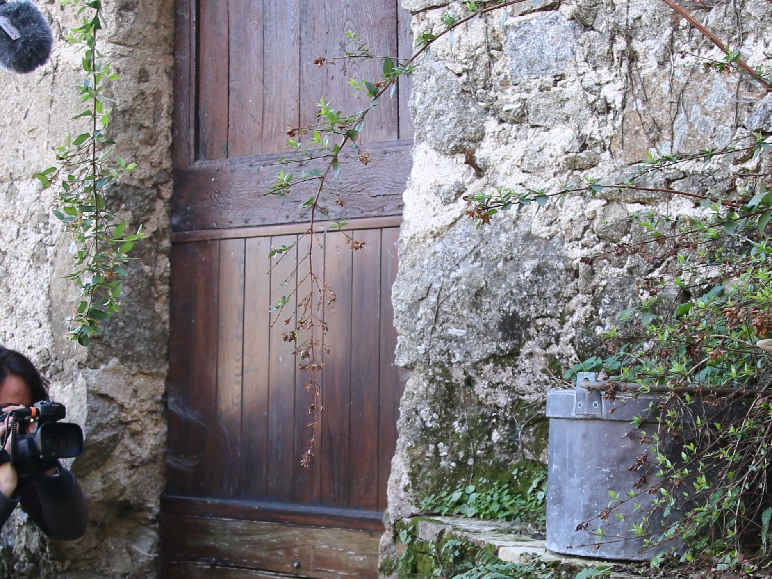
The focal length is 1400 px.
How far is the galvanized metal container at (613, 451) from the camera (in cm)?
275.8
